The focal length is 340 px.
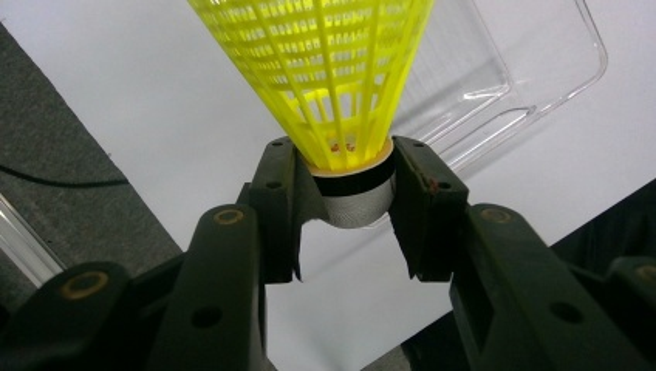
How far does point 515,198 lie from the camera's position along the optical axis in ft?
0.95

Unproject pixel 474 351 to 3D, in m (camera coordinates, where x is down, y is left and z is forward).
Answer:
(0.037, -0.032, 0.074)

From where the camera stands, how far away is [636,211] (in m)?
0.34

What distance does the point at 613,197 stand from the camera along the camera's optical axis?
32.0cm

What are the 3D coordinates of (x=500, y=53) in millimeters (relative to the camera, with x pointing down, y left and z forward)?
(-122, -158, 306)

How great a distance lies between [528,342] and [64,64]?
279mm

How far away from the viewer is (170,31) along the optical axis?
0.773 feet

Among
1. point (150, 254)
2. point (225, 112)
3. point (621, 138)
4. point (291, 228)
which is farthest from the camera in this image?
point (150, 254)

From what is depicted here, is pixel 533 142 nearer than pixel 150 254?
Yes

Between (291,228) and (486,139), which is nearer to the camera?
(291,228)

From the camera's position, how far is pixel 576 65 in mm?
329

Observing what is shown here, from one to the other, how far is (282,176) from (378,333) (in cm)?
22.5

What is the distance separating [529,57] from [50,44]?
15.11 inches

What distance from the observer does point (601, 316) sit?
0.05 metres

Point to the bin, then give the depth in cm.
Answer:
(542,70), 31.7 cm

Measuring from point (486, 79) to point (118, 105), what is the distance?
29.4 centimetres

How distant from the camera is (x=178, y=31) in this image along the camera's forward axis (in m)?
0.24

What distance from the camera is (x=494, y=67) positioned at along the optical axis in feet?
0.99
